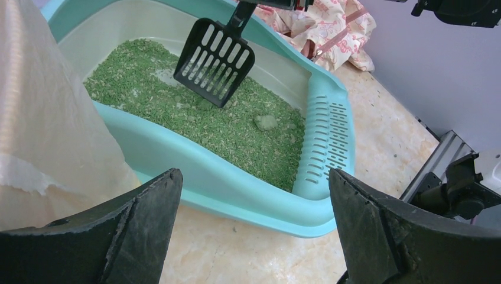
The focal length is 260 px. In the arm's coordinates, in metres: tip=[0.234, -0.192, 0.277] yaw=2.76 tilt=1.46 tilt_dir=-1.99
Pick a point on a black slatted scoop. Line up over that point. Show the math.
Black slatted scoop: at (216, 58)
Spot straight below the gripper: (201, 253)
Error right in the picture ≈ -0.021 m (as if seen from straight overhead; perspective puts the point's pixel right of the landing spot)
Error up in the picture ≈ 0.251 m
Picture right, in the arm's axes = (cos(yaw), sin(yaw)) = (cos(2.76), sin(2.76)) = (-0.928, 0.372)
Picture up, in the arm's axes = (-sin(yaw), cos(yaw)) = (-0.372, -0.928)
Move = error right * picture right + error up * picture up = -0.021 * (-0.928, 0.372) + 0.251 * (-0.372, -0.928) = (-0.074, -0.241) m
Target = tip + move = (0.234, -0.192) + (-0.074, -0.241) = (0.160, -0.433) m
Length of the move = sqrt((-0.074)^2 + (-0.241)^2) = 0.252 m
Lined up before the move (within 0.02 m)? 0.252 >= 0.02, so no
